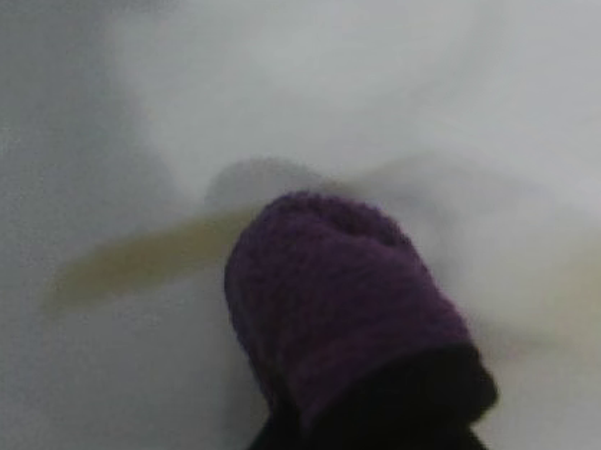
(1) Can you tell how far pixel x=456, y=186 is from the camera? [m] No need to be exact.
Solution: 0.13 m
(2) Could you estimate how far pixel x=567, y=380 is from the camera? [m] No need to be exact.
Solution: 0.13 m
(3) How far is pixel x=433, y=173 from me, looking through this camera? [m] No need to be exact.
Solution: 0.13 m
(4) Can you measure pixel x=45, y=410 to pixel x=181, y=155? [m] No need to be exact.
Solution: 0.05 m
